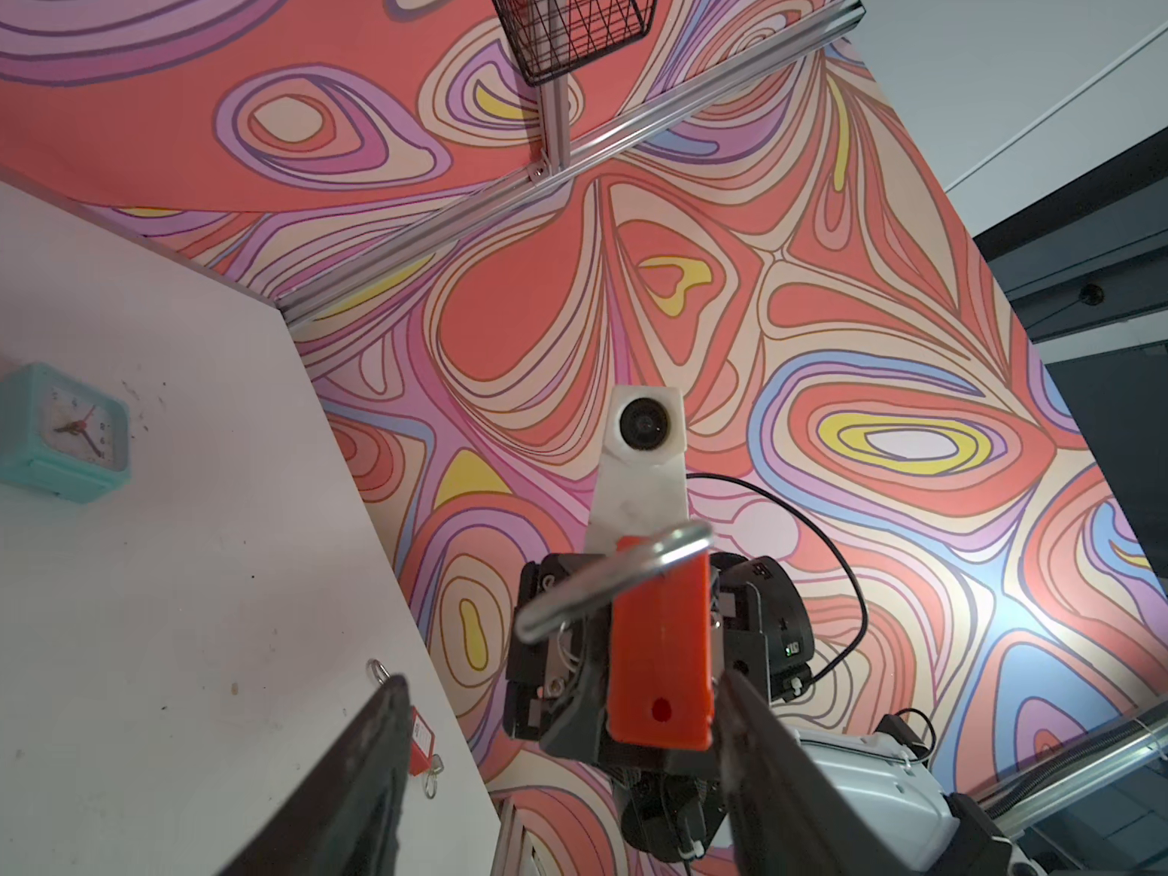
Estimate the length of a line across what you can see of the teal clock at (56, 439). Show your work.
Physical size: about 6.5 cm
Edges: (43, 491), (73, 379)
Size in the image = sqrt((73 - 43)^2 + (491 - 379)^2) = 116 px
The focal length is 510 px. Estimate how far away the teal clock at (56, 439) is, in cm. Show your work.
Distance from the camera = focal length * physical size / size in the image = 510 * 6.5 / 116 = 28.6 cm
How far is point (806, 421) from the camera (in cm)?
71.9
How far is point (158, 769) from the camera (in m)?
0.288
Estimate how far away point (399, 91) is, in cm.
53.1
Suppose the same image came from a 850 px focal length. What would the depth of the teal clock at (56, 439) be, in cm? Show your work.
Distance from the camera = focal length * physical size / size in the image = 850 * 6.5 / 116 = 47.6 cm
